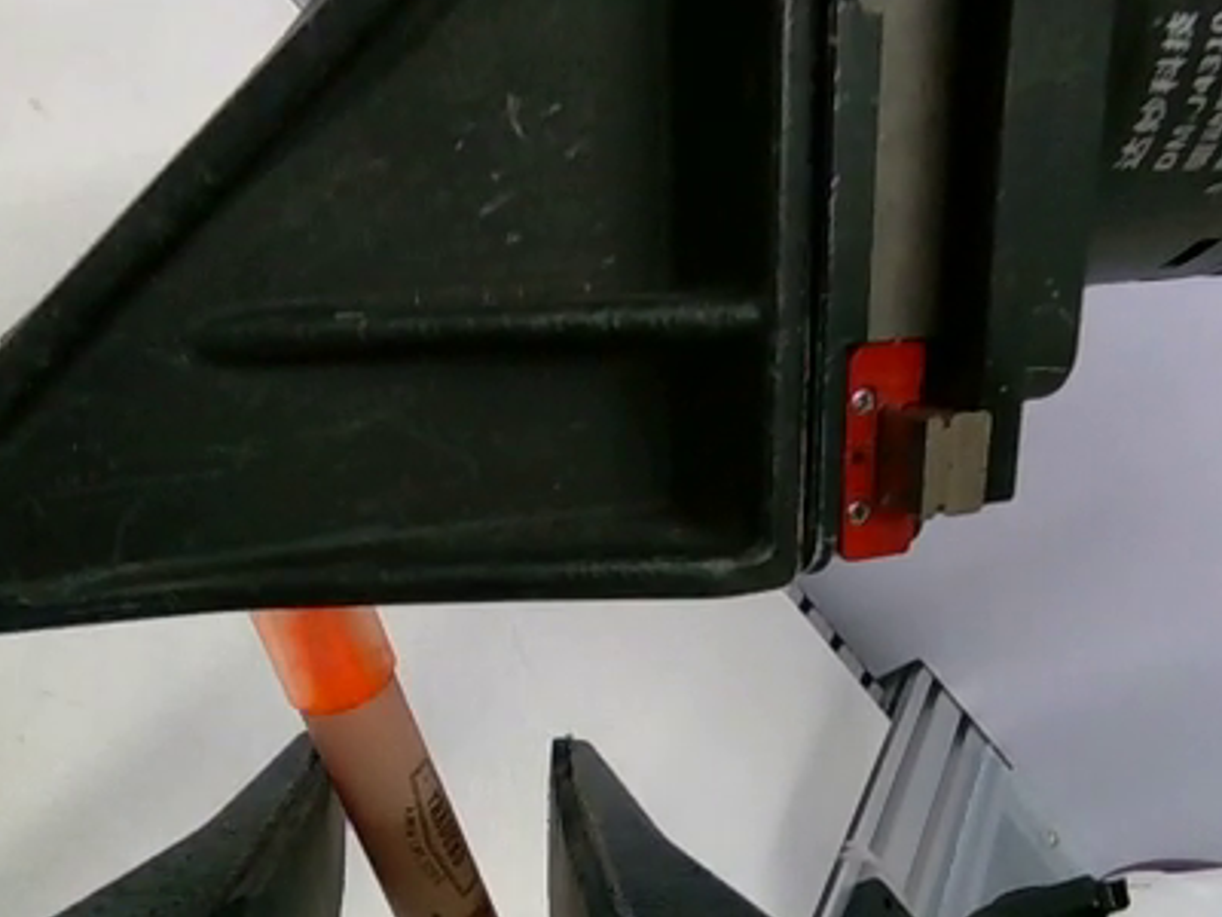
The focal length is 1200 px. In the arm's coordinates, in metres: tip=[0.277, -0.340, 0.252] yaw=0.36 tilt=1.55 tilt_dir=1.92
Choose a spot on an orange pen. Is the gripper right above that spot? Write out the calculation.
Orange pen: pixel (331, 655)
Going straight down, the gripper lands at: (452, 761)
Offset right in the picture ≈ -0.026 m
Offset up in the picture ≈ -0.005 m, ignoring height (the point only appears above the landing spot because of the viewpoint)
Picture right, in the arm's axes = (cos(yaw), sin(yaw)) = (cos(0.36), sin(0.36)) = (0.936, 0.352)
Picture up, in the arm's axes = (-sin(yaw), cos(yaw)) = (-0.352, 0.936)
Move = offset right · picture right + offset up · picture up = -0.026 · (0.936, 0.352) + (-0.005) · (-0.352, 0.936) = (-0.023, -0.014) m
Goal = tip + move = (0.277, -0.340) + (-0.023, -0.014) = (0.254, -0.354) m
Length of the move = √((-0.023)² + (-0.014)²) = 0.027 m
Lined up (within 0.02 m)? 0.027 ≥ 0.02, so no
